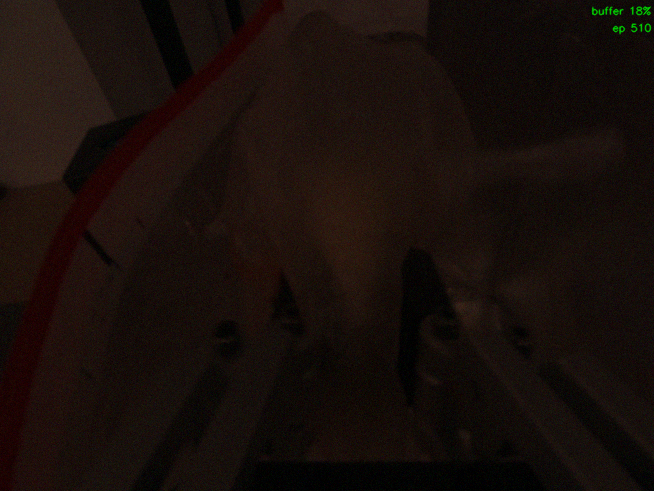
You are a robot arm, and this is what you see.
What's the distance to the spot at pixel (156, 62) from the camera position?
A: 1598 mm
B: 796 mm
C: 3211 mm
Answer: B
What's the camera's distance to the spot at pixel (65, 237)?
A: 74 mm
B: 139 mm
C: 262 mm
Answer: B
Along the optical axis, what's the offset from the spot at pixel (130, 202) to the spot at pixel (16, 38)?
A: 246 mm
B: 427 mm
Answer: B
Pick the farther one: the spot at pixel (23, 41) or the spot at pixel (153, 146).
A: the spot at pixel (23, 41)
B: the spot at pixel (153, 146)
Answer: A
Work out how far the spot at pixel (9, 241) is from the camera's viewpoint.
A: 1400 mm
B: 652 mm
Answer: B
